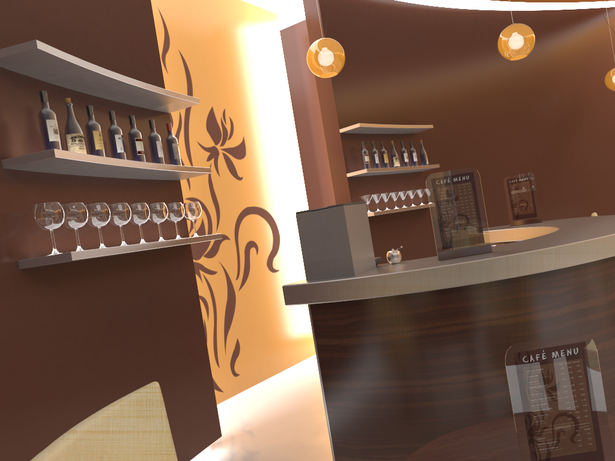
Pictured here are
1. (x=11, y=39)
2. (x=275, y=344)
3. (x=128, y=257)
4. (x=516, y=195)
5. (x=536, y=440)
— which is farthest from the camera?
(x=275, y=344)

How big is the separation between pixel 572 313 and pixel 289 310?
3.42 meters

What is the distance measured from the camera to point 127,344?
111 inches

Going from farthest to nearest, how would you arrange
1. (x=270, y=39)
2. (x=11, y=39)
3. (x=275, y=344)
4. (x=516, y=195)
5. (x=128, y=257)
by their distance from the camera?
1. (x=270, y=39)
2. (x=275, y=344)
3. (x=516, y=195)
4. (x=128, y=257)
5. (x=11, y=39)

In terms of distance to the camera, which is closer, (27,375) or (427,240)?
(27,375)

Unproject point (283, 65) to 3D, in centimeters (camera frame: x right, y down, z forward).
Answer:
(-27, -185, 597)

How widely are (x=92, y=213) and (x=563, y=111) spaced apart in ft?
22.3

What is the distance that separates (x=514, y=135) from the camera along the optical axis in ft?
23.0

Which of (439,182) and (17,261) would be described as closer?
(17,261)

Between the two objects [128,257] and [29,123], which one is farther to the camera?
[128,257]

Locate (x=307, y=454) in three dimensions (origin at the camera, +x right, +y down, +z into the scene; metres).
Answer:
(0.00, 1.36, 3.23)

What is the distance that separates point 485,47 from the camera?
6898mm

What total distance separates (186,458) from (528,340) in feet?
6.73

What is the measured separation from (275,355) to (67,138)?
3.31 meters

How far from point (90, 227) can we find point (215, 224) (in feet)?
6.95

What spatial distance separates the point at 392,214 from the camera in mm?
5745

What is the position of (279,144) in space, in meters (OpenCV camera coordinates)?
(-0.30, -0.92, 5.72)

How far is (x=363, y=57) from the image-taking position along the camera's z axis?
5.70 m

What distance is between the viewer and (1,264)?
82.9 inches

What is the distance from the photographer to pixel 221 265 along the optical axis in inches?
188

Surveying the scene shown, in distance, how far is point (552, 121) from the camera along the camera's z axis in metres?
7.26

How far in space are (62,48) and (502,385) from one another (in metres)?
2.66

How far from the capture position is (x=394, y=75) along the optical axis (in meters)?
6.02
